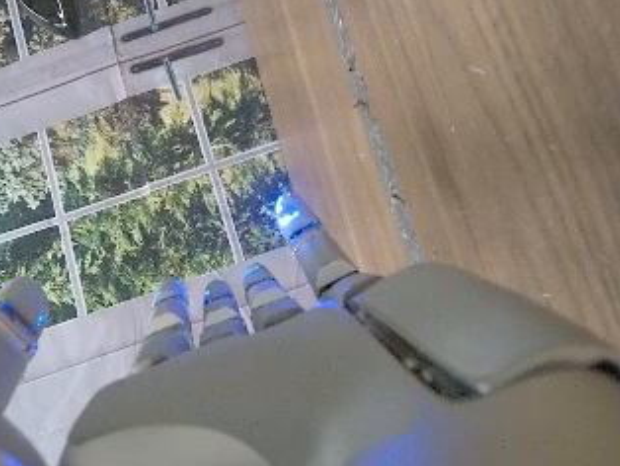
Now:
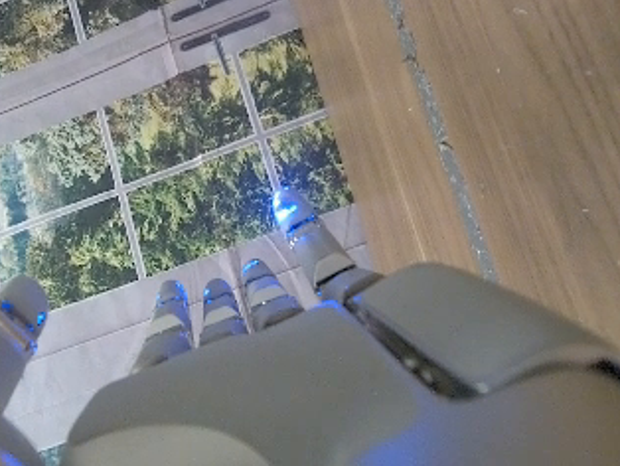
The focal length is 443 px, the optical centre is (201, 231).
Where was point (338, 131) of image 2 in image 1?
[291, 165]
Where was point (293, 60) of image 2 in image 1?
[246, 89]
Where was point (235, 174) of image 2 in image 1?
[185, 205]
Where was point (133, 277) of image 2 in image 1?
[72, 314]
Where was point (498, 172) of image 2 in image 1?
[452, 236]
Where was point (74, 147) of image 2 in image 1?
[11, 170]
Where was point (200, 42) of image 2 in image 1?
[150, 65]
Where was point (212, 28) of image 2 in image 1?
[163, 52]
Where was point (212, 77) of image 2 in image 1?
[162, 103]
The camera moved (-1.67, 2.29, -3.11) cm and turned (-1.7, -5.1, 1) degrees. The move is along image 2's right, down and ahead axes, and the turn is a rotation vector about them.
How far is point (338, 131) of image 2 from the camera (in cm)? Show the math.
In image 1: (291, 165)
Lens distortion: small, but non-square pixels can throw off triangulation
Estimated depth ≈ 54.2 cm
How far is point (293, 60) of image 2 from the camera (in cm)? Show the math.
In image 1: (246, 89)
Lens distortion: small, but non-square pixels can throw off triangulation
Estimated depth ≈ 59.1 cm
